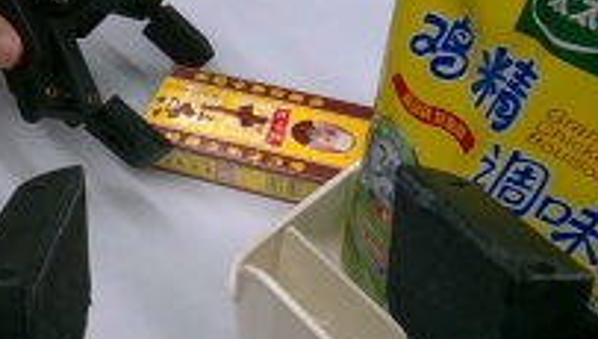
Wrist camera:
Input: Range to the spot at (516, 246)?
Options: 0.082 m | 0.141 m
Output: 0.082 m
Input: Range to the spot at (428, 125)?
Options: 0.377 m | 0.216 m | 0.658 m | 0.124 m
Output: 0.216 m
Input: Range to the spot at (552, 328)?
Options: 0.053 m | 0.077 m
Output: 0.077 m
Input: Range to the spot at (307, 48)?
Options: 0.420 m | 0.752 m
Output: 0.420 m
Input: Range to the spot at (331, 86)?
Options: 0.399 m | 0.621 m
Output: 0.399 m
